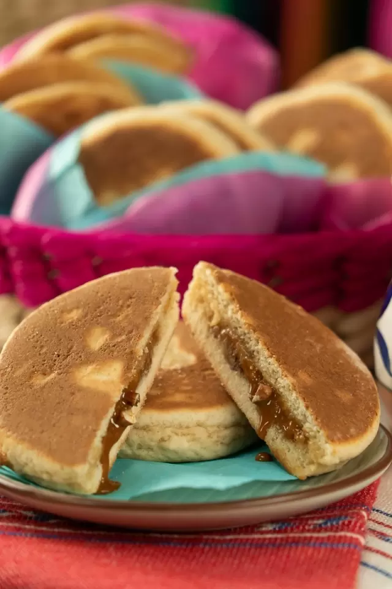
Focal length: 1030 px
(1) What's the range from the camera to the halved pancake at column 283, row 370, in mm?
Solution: approximately 369 mm
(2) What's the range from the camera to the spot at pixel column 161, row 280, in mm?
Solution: approximately 386 mm
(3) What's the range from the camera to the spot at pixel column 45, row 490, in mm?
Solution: approximately 341 mm
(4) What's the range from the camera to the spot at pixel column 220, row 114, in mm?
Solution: approximately 517 mm
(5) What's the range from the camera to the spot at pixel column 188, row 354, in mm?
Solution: approximately 417 mm
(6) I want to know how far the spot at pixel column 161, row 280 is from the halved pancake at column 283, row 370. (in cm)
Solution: approximately 5.8 cm
